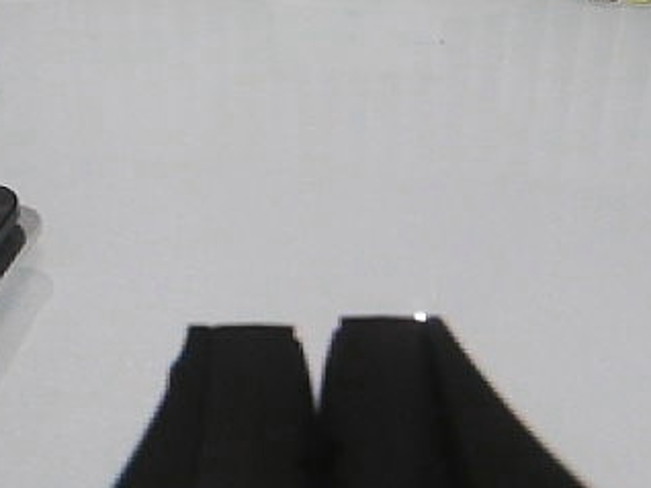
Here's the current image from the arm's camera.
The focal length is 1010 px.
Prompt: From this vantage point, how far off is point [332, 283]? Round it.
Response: 0.47 m

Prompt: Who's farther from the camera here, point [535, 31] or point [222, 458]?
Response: point [535, 31]

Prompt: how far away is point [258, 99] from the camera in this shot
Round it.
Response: 0.65 m

